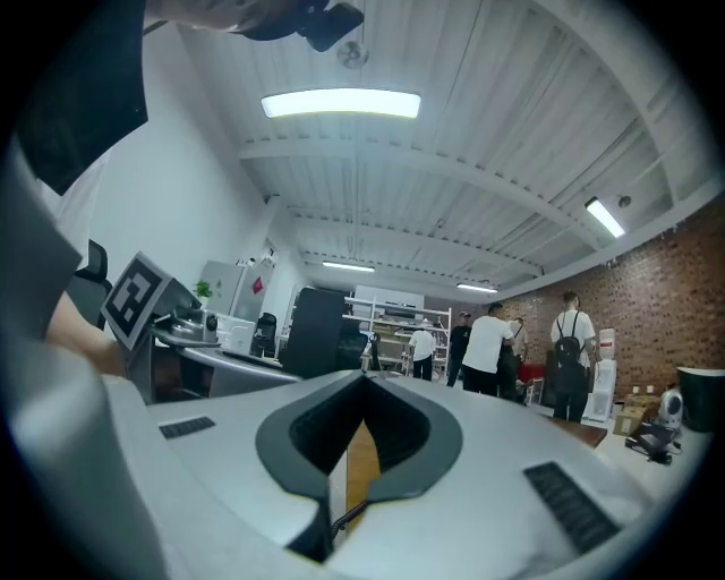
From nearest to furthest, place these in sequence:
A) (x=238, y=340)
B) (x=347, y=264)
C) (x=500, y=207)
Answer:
(x=238, y=340) → (x=500, y=207) → (x=347, y=264)

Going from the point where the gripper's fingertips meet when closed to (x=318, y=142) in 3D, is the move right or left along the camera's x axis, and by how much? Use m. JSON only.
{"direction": "left", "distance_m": 0.451}

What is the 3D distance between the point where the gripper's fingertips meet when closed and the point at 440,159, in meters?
2.105

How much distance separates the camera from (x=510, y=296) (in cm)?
350.1

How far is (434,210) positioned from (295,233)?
251.7 centimetres

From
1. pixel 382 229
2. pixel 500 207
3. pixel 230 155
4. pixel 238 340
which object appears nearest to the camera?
pixel 238 340

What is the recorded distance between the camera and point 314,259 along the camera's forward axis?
163.05 inches

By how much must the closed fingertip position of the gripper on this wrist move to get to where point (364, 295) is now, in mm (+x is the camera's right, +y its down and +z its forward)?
(55, 146, 4156)

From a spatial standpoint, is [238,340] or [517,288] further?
[517,288]

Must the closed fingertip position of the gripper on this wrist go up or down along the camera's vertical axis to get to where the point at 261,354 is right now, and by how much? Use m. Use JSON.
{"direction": "down", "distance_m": 0.381}

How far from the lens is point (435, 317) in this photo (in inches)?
162.53

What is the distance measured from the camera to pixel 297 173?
6.411ft

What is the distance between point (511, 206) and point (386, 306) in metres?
3.130

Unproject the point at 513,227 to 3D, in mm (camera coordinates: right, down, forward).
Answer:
(2391, -949, 2096)

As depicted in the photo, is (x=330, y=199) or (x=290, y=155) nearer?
(x=290, y=155)

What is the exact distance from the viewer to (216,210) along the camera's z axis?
1482 mm

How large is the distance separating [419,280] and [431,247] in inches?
55.42

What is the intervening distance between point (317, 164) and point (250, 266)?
1.448 meters

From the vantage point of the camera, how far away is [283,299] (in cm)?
332.6

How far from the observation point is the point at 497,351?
1635 mm

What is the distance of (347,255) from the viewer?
405.5cm

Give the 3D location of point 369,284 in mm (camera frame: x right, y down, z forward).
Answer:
(190, -57, 4259)

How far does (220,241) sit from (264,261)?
0.705 metres

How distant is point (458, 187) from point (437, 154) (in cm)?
54.7

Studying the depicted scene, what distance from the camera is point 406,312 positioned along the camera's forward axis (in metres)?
4.078

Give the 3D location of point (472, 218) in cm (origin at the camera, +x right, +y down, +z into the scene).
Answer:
(165.8, -103.7, 220.3)

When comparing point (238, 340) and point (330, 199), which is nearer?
point (238, 340)
